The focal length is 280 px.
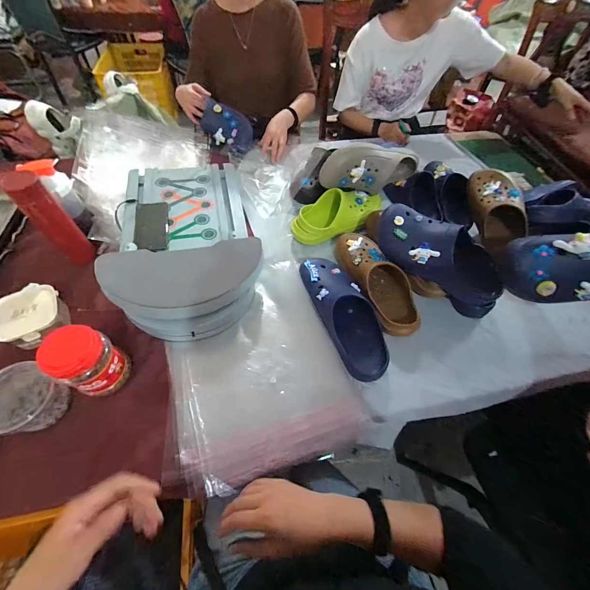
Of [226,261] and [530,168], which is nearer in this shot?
[226,261]

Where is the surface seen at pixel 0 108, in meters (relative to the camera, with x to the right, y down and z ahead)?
(-1.487, -0.940, 1.439)

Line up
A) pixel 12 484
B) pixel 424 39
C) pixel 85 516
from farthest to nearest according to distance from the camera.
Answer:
pixel 424 39, pixel 12 484, pixel 85 516

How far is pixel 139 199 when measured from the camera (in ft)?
2.36

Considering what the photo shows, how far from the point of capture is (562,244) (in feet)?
1.38

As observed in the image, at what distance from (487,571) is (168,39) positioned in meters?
2.94

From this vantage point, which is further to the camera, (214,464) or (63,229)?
(63,229)

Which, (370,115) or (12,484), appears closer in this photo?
(12,484)

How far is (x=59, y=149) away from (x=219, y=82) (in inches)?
25.43

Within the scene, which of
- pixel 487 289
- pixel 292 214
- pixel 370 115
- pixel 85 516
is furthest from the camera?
pixel 370 115

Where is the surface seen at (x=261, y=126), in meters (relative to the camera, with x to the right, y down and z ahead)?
(-0.125, -0.624, 1.052)

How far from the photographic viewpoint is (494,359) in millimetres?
577

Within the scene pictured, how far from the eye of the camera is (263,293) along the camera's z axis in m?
0.67

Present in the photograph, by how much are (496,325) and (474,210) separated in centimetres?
29.1

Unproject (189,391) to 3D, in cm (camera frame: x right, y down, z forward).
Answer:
(-19.9, 18.3, 53.5)

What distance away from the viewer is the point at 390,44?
2.975ft

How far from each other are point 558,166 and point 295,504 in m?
1.19

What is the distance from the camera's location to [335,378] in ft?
1.81

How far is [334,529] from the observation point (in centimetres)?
32.8

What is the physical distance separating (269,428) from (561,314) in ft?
2.34

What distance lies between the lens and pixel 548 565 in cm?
64.0

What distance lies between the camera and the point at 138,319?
544 millimetres

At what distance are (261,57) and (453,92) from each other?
901mm
